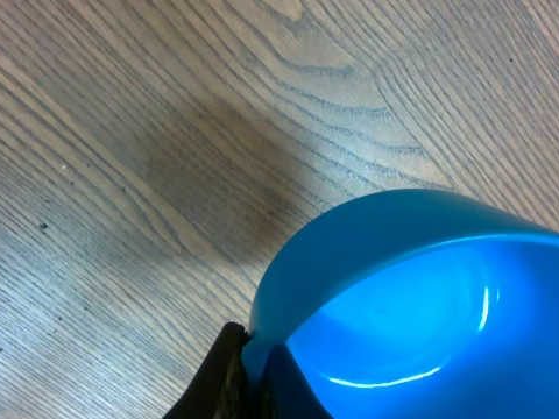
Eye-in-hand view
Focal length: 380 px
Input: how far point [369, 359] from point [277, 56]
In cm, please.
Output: Approximately 15.2 centimetres.
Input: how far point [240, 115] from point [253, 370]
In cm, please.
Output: Approximately 15.1 centimetres.
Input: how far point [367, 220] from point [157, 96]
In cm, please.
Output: Approximately 14.3 centimetres.
